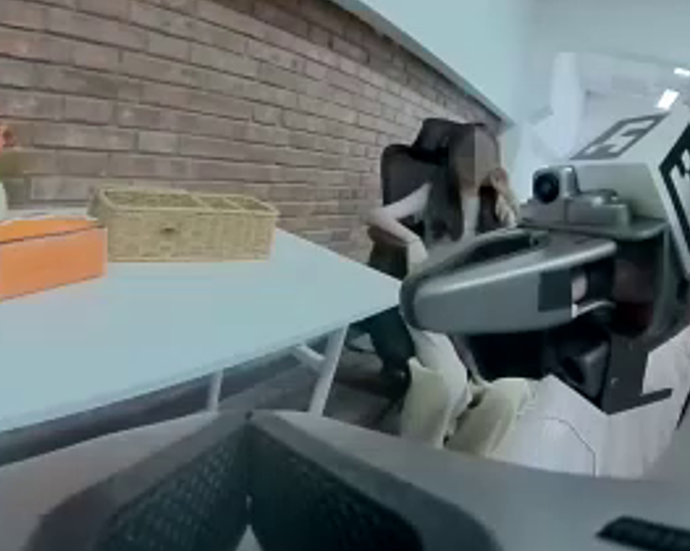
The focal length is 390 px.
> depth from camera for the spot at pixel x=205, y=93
897 mm.
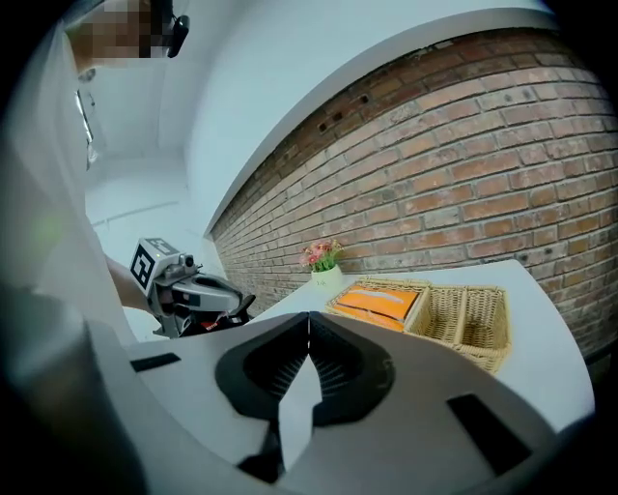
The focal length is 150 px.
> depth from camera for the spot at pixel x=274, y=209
846 mm.
